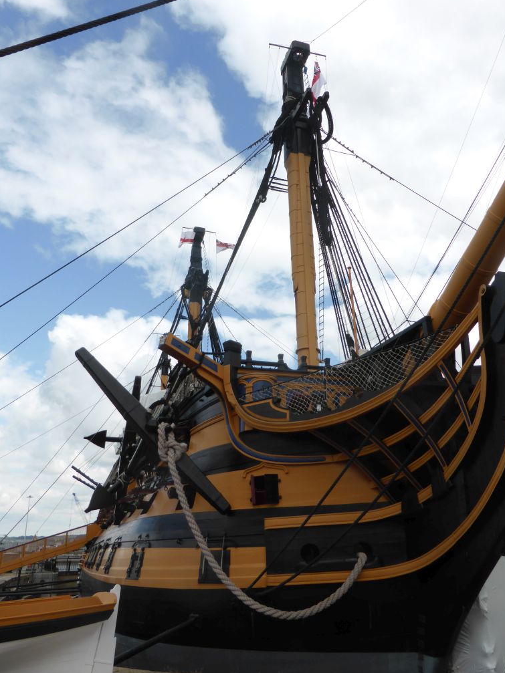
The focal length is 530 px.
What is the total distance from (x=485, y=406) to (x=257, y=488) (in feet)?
11.3

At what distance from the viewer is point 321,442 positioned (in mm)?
7515

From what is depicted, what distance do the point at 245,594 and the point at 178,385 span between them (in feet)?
15.5

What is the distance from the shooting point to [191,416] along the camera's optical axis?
10.2m

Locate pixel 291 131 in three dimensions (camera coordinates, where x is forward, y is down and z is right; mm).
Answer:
(12938, -5070, 960)

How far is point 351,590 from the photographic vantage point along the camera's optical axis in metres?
6.53

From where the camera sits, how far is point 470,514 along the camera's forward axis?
5.72 metres

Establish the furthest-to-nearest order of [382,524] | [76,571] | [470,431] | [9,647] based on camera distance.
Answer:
[76,571] > [382,524] > [470,431] > [9,647]

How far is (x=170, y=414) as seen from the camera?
8753 millimetres

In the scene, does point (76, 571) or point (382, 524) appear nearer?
point (382, 524)

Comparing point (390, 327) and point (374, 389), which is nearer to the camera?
point (374, 389)

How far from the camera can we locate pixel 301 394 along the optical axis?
7.81m

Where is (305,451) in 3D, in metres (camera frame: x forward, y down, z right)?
(7.58, 1.63, 0.75)

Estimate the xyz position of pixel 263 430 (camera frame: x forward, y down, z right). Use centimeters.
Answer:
(775, 135, 16)

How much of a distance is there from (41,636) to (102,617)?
0.57 metres

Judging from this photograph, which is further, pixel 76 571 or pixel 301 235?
pixel 76 571

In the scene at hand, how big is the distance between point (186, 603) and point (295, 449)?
2.70m

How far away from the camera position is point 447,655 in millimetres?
6134

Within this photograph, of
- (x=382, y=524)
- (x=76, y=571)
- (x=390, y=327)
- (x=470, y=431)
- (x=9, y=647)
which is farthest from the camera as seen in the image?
(x=76, y=571)

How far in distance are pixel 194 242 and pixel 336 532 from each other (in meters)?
24.8

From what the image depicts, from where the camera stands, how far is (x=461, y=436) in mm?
6161

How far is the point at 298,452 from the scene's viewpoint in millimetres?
7621

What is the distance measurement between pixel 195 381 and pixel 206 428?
2.82 meters
